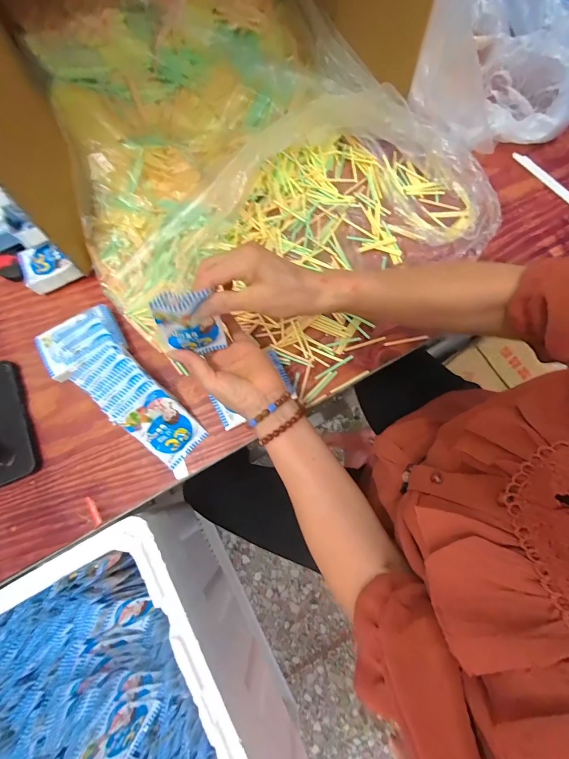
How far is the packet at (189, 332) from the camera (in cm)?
34.0
